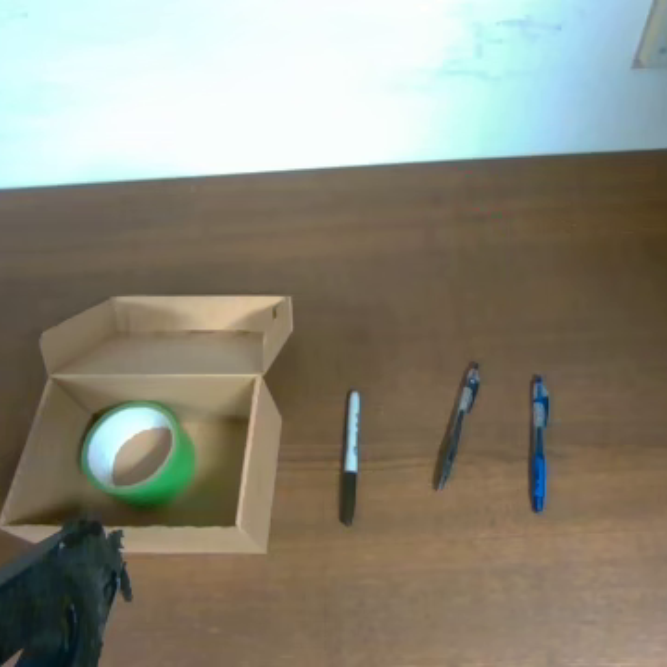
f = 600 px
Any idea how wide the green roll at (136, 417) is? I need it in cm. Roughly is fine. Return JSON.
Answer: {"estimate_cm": 10}
